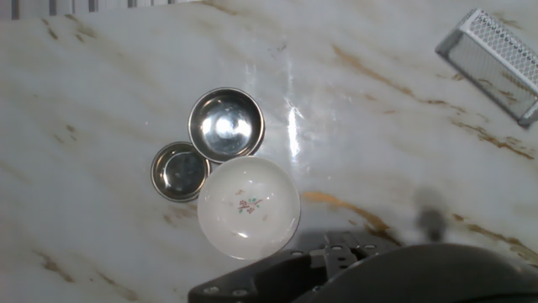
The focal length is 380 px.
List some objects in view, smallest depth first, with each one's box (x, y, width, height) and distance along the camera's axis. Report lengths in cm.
white floral bowl: [198, 157, 102, 102], 38.9 cm
metal grater: [435, 8, 103, 119], 39.0 cm
stainless steel bowl: [151, 142, 60, 60], 39.7 cm
stainless steel bowl: [188, 88, 77, 74], 39.8 cm

